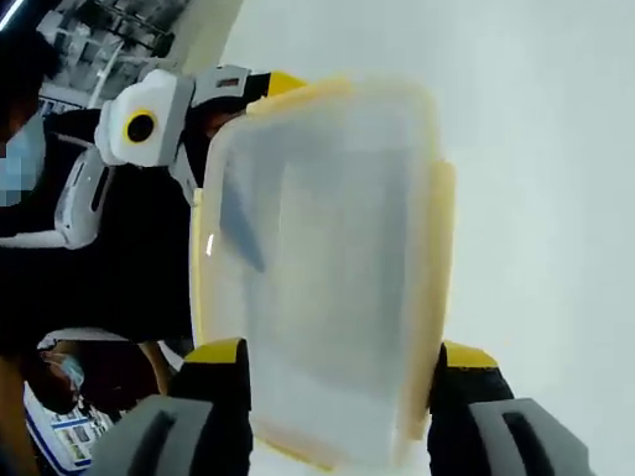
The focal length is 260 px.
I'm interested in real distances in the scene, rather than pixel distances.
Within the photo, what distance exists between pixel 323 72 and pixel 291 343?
245mm

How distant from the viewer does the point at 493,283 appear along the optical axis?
0.137 m

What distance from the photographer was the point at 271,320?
224mm

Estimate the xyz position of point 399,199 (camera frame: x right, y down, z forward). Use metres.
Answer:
(0.056, -0.026, 0.171)

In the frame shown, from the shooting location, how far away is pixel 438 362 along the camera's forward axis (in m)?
0.091

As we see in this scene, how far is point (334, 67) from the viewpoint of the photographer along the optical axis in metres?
0.201

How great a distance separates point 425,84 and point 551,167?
112 mm

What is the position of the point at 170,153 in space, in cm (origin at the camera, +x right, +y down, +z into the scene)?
(-12.3, -6.8, 18.3)

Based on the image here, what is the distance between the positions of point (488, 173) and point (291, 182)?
0.153 m

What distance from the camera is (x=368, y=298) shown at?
0.180 meters

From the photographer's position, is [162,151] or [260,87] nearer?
[260,87]

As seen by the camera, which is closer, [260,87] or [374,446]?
[260,87]

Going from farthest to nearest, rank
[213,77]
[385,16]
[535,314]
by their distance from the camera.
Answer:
[385,16] > [213,77] > [535,314]

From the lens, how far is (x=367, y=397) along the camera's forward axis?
177 mm

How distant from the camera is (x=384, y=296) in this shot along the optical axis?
0.174 m

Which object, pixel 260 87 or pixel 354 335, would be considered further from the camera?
pixel 354 335

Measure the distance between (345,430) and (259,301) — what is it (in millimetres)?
144

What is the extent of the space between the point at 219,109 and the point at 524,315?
268mm

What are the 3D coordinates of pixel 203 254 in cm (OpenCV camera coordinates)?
(-7.2, 1.0, 15.3)

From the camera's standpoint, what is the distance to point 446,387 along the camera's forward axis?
72mm

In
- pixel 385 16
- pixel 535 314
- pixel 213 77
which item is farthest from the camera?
pixel 385 16

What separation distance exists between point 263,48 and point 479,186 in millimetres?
285

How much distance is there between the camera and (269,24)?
25.5 cm
